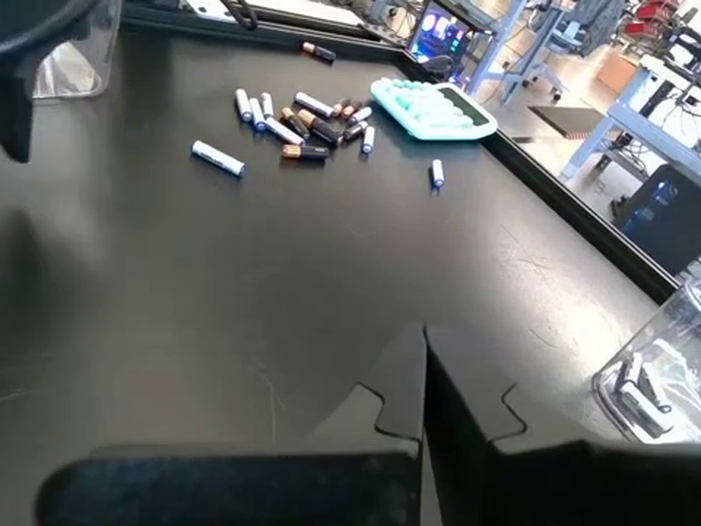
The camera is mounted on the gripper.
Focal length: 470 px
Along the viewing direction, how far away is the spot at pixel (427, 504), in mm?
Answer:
It's about 235 mm away.
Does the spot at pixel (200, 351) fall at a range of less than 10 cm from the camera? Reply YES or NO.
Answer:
NO
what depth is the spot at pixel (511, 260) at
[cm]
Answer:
Estimated at 43.9 cm.
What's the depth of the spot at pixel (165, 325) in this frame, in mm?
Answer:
The depth is 264 mm.
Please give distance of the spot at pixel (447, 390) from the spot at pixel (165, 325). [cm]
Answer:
21.6 cm or so.
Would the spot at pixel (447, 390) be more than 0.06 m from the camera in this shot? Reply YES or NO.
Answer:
YES
